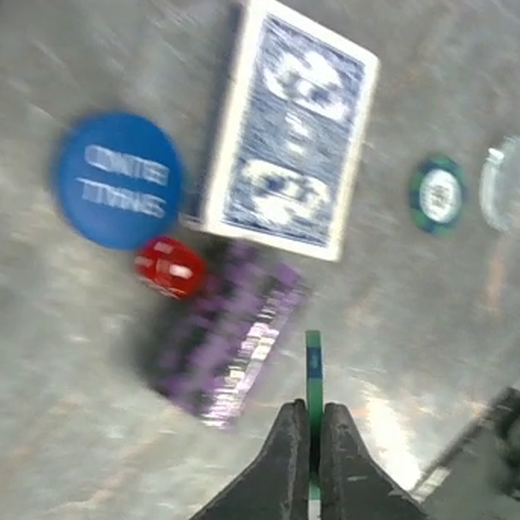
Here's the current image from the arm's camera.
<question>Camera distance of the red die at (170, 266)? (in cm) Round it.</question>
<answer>About 24 centimetres.</answer>
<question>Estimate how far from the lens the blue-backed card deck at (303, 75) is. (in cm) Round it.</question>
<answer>It's 26 centimetres away.</answer>
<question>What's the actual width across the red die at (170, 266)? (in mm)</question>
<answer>I'd say 25 millimetres.</answer>
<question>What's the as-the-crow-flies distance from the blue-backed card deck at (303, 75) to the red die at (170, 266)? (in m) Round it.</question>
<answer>Best guess: 0.09 metres.</answer>
